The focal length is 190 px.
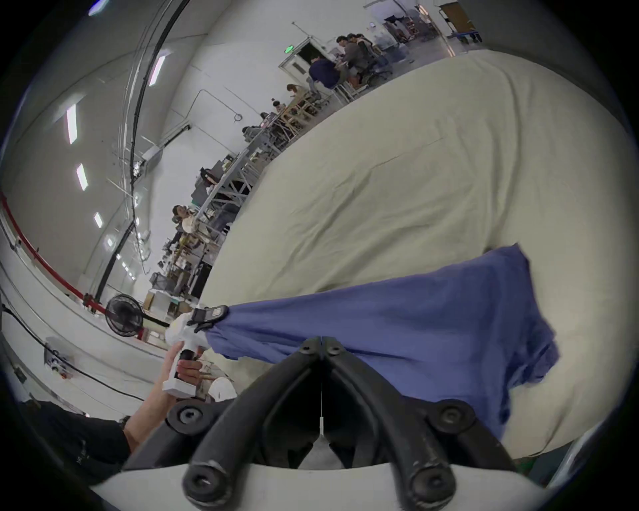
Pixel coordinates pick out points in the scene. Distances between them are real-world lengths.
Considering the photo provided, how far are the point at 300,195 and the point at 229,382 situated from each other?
0.678 metres

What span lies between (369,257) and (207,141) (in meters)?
9.879

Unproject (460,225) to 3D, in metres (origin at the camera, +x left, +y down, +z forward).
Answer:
(-0.208, -0.045, 0.227)

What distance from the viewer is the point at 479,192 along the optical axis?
0.219 metres

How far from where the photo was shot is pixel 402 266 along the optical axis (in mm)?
271

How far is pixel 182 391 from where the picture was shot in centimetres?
25.5

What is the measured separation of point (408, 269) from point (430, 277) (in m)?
0.049

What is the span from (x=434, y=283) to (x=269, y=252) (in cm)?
50.0

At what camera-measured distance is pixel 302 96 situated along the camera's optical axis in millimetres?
3956

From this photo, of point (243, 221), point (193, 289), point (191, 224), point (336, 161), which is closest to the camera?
point (336, 161)

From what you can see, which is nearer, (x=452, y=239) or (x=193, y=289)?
(x=452, y=239)

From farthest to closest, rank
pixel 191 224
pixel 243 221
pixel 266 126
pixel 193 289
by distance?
1. pixel 266 126
2. pixel 191 224
3. pixel 193 289
4. pixel 243 221

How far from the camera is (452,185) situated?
261 millimetres

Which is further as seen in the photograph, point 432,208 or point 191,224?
point 191,224

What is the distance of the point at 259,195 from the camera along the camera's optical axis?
1122 millimetres

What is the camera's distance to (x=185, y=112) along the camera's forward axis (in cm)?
526.2

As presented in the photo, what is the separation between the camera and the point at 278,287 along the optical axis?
0.468 m

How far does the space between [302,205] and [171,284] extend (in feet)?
14.936

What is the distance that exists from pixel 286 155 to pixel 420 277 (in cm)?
134.1

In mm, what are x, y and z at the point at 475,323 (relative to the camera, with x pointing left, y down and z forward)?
(-141, 62, 125)

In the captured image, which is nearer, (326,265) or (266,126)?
(326,265)

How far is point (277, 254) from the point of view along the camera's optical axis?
1.820ft

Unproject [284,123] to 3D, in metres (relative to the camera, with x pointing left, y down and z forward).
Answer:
(0.917, -3.464, 4.115)
